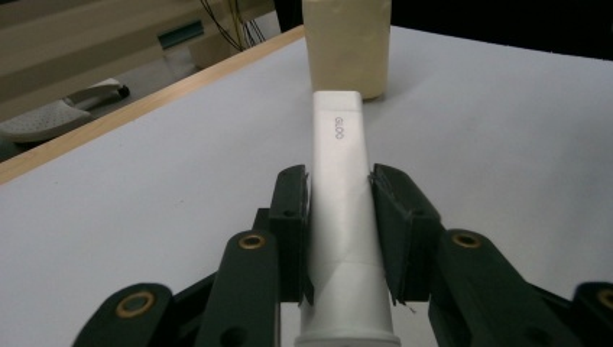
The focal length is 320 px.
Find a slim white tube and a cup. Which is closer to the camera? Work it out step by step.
Slim white tube: pixel (341, 180), depth ≈ 8.9 cm
Cup: pixel (349, 44), depth ≈ 29.9 cm
Depths: 8.9 < 29.9
Answer: slim white tube
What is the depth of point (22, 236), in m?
0.261
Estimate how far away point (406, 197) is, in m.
0.079
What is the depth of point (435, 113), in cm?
31.6
